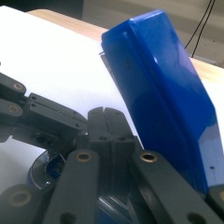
> Give me the direct distance from the blue stapler at pixel x=163, y=93 to point x=132, y=61. (Unit: metres)
0.015 m
> Would point x=41, y=32 be more than 0.2 m from the camera in this shot? (Y/N)
Y
> Calculate the distance from point x=205, y=24 to point x=7, y=51. (Unit: metres)
1.216 m
> Q: distance between point x=48, y=97 and point x=30, y=183? (Unit: metres)
0.098 m
> Okay, point x=205, y=24 versus the blue stapler at pixel x=163, y=93: which one's closer to the camera?
the blue stapler at pixel x=163, y=93
> What distance separates point x=41, y=32 from point x=78, y=96? (Unit: metres)
0.173 m
> Given point x=132, y=61 and point x=78, y=96, return the one farther from the camera.
point x=78, y=96
> Camera distance of point x=48, y=97? (Unit: metres)
0.202 m
